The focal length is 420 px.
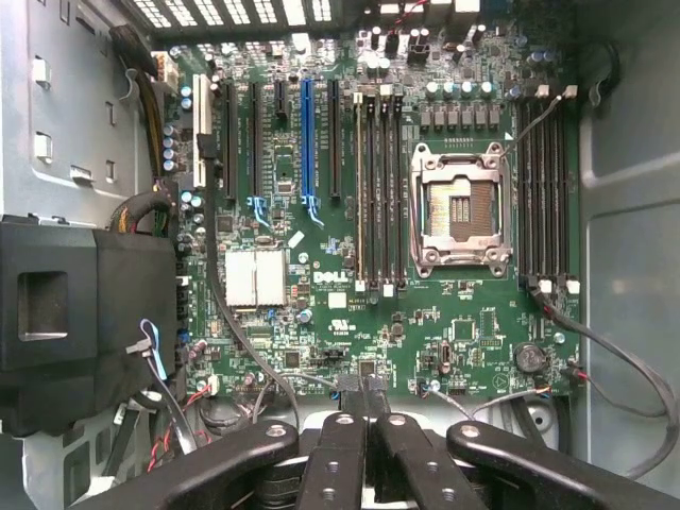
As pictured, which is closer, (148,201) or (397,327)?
(148,201)

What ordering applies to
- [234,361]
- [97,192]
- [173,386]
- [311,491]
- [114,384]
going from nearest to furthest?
[311,491] → [114,384] → [97,192] → [173,386] → [234,361]

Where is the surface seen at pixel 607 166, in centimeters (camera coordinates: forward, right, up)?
(29.2, 18.9, 6.6)

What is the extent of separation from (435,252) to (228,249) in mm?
159

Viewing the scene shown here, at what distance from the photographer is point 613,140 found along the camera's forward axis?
28.5 centimetres

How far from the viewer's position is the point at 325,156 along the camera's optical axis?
0.33 metres

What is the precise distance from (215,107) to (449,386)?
28.4cm

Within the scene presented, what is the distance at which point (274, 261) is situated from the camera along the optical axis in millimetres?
319

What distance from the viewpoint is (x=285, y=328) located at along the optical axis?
325 millimetres

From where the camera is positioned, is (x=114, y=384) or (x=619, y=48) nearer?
(x=114, y=384)

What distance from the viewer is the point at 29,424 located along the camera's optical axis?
197 mm

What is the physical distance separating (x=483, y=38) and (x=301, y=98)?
14.9cm

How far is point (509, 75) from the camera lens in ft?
1.04

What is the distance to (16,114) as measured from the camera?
0.20m

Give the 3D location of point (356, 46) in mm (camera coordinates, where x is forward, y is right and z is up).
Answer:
(324, 14, 167)

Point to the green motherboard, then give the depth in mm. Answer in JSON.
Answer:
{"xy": [319, 319], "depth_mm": 324}

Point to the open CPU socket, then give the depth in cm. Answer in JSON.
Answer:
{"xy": [460, 207], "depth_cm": 31.8}

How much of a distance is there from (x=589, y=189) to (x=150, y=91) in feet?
1.09

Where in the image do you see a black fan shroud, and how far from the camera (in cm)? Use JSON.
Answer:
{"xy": [64, 308], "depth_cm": 20.2}

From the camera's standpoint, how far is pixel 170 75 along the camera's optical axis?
0.32m
